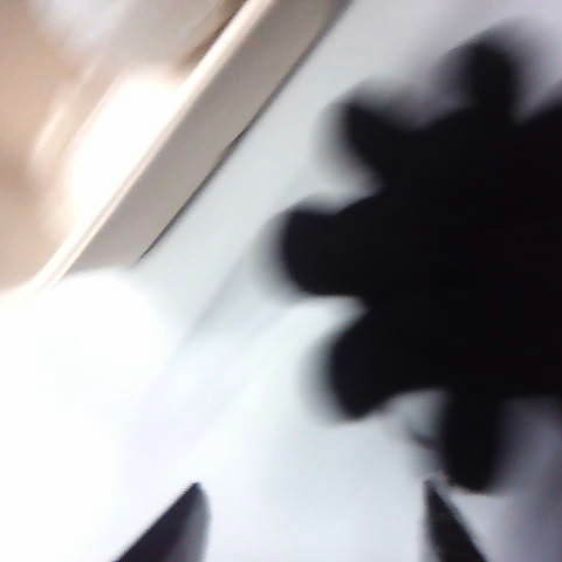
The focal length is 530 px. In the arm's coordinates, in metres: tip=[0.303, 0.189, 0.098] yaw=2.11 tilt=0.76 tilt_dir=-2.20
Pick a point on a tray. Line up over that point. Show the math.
Tray: pixel (214, 117)
Where the gripper would land: (412, 435)
Error right in the picture ≈ -0.053 m
Error up in the picture ≈ 0.092 m
Picture right, in the arm's axes = (cos(yaw), sin(yaw)) = (cos(2.11), sin(2.11)) = (-0.513, 0.858)
Picture up, in the arm's axes = (-sin(yaw), cos(yaw)) = (-0.858, -0.513)
Move = error right × picture right + error up × picture up = -0.053 × (-0.513, 0.858) + 0.092 × (-0.858, -0.513) = (-0.052, -0.093) m
New position = tip + move = (0.303, 0.189) + (-0.052, -0.093) = (0.251, 0.096) m
Distance to move = √((-0.052)² + (-0.093)²) = 0.107 m
Lined up before the move (within 0.02 m)? 0.107 ≥ 0.02, so no
